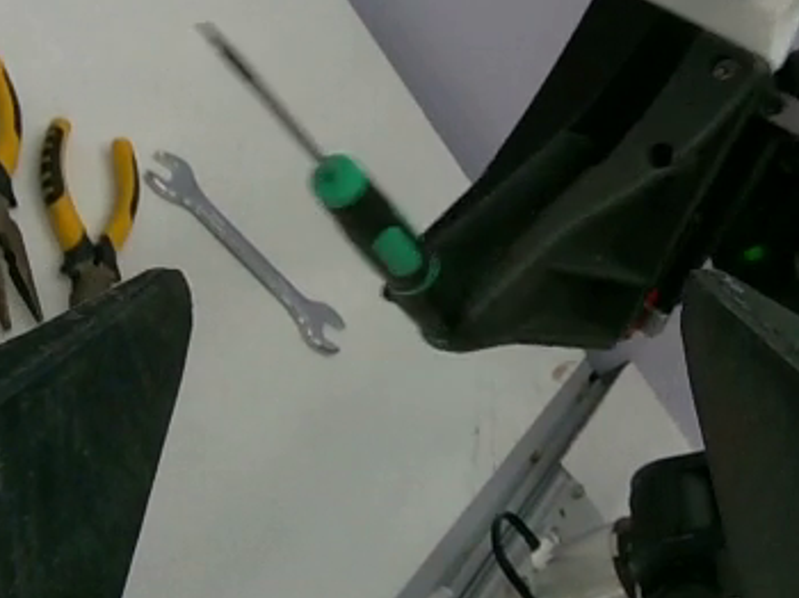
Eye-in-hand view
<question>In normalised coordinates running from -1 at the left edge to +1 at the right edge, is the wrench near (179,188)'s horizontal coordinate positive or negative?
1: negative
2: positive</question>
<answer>1</answer>
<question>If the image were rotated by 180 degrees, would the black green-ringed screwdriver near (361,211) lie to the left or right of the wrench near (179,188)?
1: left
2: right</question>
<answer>1</answer>
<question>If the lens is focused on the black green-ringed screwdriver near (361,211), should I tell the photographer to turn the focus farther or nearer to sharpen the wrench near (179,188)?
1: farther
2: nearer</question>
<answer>1</answer>
